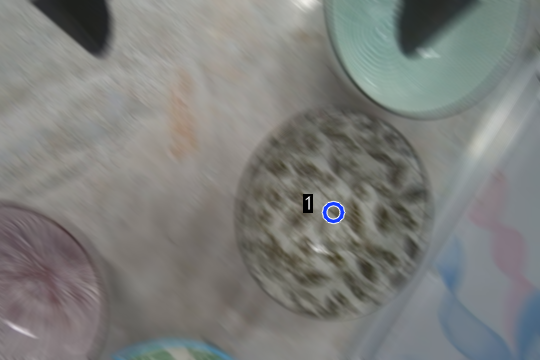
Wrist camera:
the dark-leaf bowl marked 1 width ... 12 centimetres
